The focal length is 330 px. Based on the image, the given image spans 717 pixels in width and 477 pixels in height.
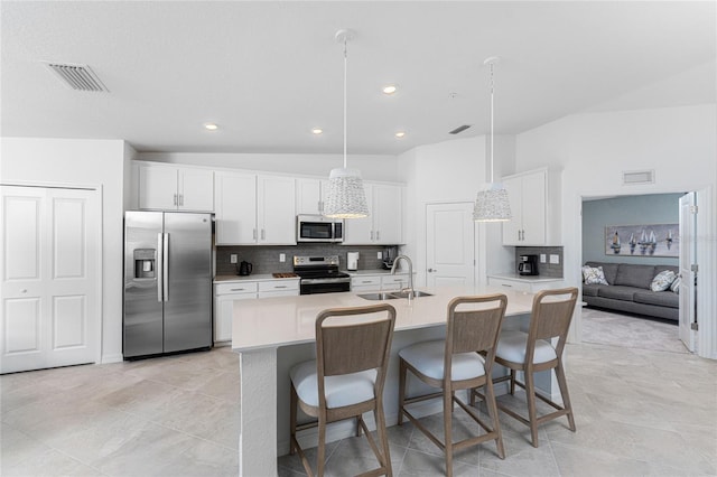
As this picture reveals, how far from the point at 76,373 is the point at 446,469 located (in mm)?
3715

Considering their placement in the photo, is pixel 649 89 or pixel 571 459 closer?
pixel 571 459

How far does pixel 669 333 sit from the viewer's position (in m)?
4.59

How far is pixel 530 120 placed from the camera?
4.02m

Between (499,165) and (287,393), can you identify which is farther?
(499,165)

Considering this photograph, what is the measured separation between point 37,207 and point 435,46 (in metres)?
4.19

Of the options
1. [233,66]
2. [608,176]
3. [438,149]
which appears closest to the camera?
[233,66]

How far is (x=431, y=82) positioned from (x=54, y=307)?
4453 millimetres

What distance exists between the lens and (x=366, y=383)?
5.75 feet

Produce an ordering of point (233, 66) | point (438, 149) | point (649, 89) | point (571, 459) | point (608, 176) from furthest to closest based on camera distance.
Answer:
point (438, 149) > point (608, 176) > point (649, 89) > point (233, 66) > point (571, 459)

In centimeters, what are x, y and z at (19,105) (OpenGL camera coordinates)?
(-288, 113, -281)

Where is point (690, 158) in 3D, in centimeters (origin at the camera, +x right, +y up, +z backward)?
(361, 87, -360)

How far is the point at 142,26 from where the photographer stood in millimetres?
1933

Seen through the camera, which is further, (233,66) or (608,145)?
(608,145)

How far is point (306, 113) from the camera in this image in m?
3.39

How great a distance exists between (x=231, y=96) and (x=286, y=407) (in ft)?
8.38

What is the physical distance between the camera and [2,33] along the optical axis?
75.9 inches

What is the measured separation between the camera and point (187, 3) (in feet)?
5.82

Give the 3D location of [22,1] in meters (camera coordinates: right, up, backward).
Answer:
(-1.72, 1.22, -1.70)

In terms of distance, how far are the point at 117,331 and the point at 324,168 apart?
133 inches

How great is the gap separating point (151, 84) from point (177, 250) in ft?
6.07

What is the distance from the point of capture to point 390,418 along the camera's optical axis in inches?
93.4

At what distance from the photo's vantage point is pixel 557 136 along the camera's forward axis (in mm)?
4238
